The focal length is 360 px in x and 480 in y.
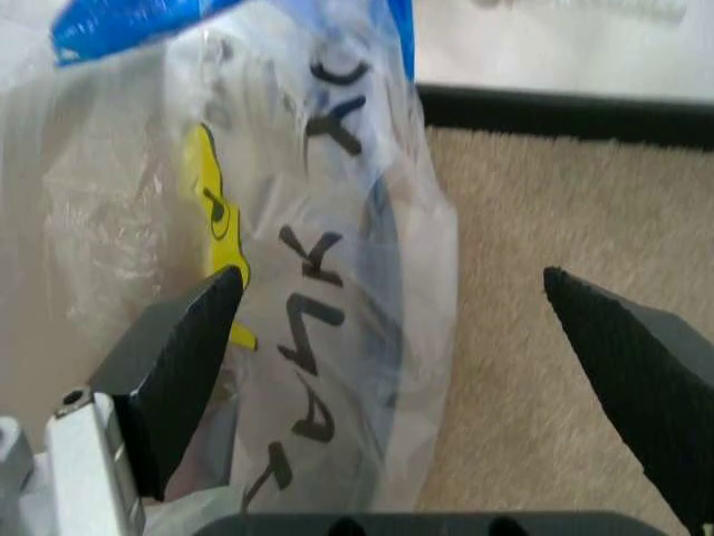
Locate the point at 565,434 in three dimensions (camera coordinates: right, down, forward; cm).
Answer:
(19.8, 11.3, 33.1)

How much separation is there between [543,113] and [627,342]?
1.344 feet

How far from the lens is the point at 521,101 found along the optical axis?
0.42 meters

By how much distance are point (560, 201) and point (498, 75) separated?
13.3cm

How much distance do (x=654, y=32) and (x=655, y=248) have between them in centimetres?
16.3

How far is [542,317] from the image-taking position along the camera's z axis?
0.38 m

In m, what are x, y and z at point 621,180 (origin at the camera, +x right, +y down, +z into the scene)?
(0.318, -0.080, 0.418)

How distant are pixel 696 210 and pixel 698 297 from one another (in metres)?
0.08

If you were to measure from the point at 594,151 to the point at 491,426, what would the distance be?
0.945 ft

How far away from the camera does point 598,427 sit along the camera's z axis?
328mm

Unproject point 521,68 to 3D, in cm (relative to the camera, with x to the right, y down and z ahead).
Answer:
(19.1, -17.0, 40.0)

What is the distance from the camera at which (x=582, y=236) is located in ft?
1.33

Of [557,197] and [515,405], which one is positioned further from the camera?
[557,197]

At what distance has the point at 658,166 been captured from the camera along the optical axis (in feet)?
1.36

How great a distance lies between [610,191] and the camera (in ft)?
1.36

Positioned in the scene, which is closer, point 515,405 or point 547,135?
point 515,405

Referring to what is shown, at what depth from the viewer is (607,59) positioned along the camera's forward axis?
0.37 meters

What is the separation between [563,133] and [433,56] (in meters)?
0.18

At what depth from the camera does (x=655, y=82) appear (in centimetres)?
37.6

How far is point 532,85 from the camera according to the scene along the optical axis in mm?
411
